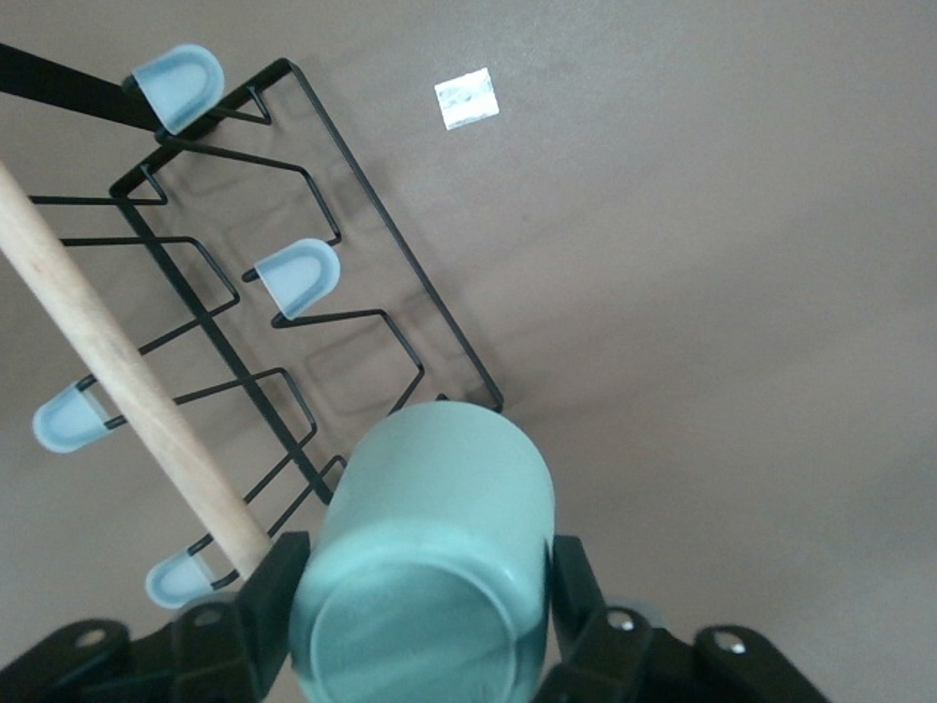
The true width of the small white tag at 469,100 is 3.1 centimetres.
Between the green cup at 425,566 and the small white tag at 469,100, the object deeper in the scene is the small white tag.
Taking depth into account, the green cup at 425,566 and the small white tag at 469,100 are 25.6 centimetres apart.
